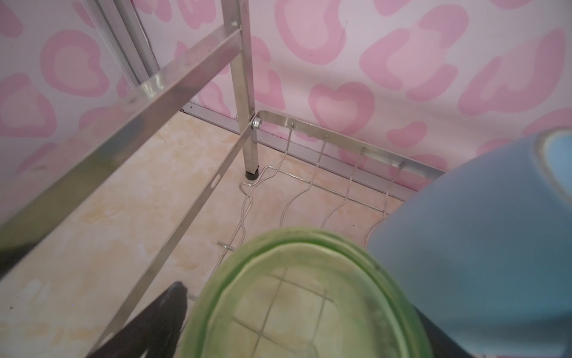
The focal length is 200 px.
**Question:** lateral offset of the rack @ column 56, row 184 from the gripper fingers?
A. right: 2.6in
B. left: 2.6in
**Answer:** B.

